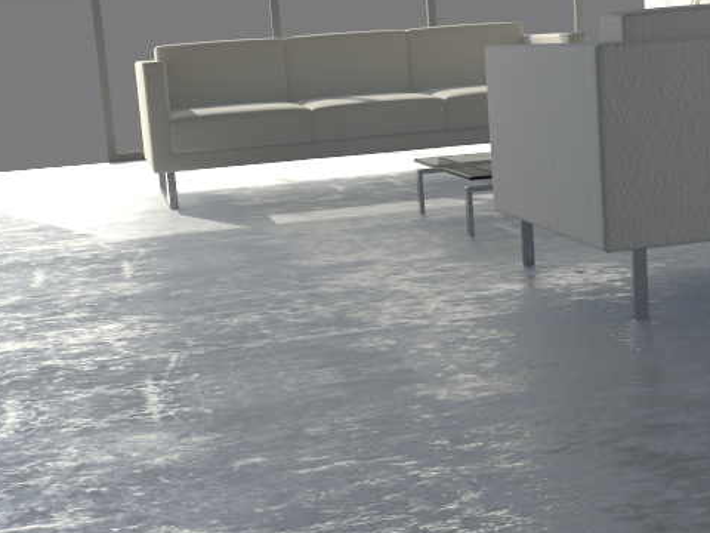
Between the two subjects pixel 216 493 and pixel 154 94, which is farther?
pixel 154 94

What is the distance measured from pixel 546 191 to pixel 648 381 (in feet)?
2.78

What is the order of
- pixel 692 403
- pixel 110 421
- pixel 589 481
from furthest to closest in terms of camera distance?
pixel 110 421 > pixel 692 403 > pixel 589 481

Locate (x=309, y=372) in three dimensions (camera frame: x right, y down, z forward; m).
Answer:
(-0.09, 0.21, 2.59)

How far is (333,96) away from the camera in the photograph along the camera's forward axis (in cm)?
588

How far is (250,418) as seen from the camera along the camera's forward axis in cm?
231

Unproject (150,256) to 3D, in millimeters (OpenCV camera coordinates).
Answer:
(-644, -30, 4193)

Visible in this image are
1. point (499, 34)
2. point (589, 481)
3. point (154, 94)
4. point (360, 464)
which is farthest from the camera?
point (499, 34)

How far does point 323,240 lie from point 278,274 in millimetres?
576

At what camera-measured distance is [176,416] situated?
2.36 m

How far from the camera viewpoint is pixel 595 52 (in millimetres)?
2689

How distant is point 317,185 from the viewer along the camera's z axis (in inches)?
230

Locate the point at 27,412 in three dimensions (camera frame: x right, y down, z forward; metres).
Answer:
(-0.60, 0.27, 2.47)

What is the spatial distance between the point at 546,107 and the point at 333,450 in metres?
1.23

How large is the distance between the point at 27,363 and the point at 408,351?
83 cm

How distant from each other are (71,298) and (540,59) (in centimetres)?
143

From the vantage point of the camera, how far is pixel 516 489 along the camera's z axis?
1844 millimetres

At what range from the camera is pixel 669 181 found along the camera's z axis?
2756 millimetres

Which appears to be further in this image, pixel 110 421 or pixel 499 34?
pixel 499 34

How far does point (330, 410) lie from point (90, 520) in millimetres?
558

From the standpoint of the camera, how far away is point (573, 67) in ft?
9.26

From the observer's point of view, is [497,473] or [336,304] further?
[336,304]

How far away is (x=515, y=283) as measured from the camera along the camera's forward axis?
331 cm
